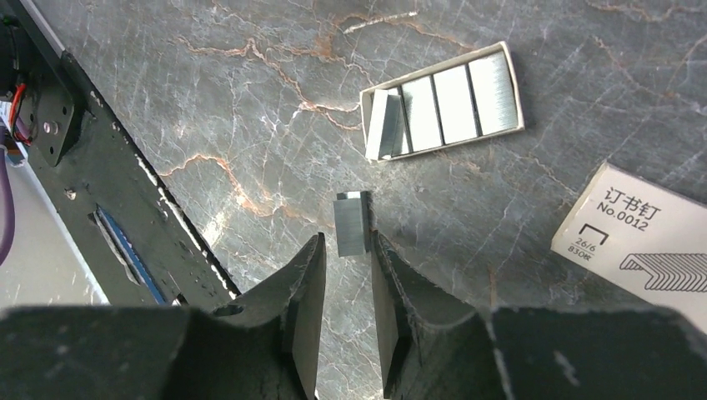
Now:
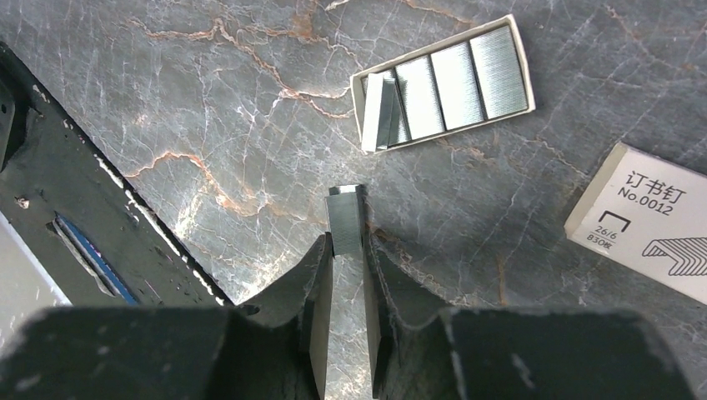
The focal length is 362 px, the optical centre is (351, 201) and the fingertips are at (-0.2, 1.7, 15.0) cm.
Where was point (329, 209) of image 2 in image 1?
[335, 213]
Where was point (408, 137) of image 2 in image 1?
[410, 149]
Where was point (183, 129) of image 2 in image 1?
[213, 134]
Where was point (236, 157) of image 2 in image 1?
[257, 162]
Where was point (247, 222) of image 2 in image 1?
[262, 222]
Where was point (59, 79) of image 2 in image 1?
[113, 87]
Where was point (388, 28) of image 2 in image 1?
[398, 51]
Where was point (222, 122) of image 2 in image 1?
[247, 130]
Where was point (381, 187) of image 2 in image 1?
[385, 194]
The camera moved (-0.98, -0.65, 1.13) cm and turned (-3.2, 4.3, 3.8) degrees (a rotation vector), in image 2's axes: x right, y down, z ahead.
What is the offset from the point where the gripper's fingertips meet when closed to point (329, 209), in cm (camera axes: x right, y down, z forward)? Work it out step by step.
In image 1: (335, 213)
Lens distortion: small
With the camera's turn undone = (335, 213) rotated by (3.2, -4.3, -3.8) degrees = (308, 195)
Parallax in x = 308 - 329 = -21 px
Pixels from centre = 308 - 351 = -43 px
Depth = (focal length * move right - pixels from centre * move ahead) / parallax = (362 * (-0.98) - (-43) * 1.13) / (-21) = (-354.76 - (-48.59)) / (-21) = -306.17 / (-21) = 14.6 cm
Right of the camera = (x - centre x) * depth / focal length = (329 - 351) * 14.6 / 362 = -0.9 cm
Down from the camera = (y - centre y) * depth / focal length = (209 - 201) * 14.6 / 362 = 0.3 cm
From the fingertips = (right, down, depth) - fingertips = (-0.9, 0.3, 14.6) - (-0.2, 1.7, 15.0) = (-0.7, -1.4, -0.4) cm
Between the fingers? maybe
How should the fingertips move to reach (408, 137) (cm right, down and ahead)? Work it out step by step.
In image 1: (410, 149)
Lens distortion: small
With the camera's turn undone = (410, 149) rotated by (3.2, -4.3, -3.8) degrees = (379, 126)
Parallax in x = 379 - 408 = -29 px
Pixels from centre = 379 - 351 = 28 px
Depth = (focal length * move right - pixels from centre * move ahead) / parallax = (362 * (-0.98) - 28 * 1.13) / (-29) = (-354.76 - 31.64) / (-29) = -386.4 / (-29) = 13.3 cm
Right of the camera = (x - centre x) * depth / focal length = (408 - 351) * 13.3 / 362 = 2.1 cm
Down from the camera = (y - centre y) * depth / focal length = (137 - 201) * 13.3 / 362 = -2.4 cm
From the fingertips = (right, down, depth) - fingertips = (2.1, -2.4, 13.3) - (-0.2, 1.7, 15.0) = (2.3, -4.1, -1.7) cm
Between the fingers? no
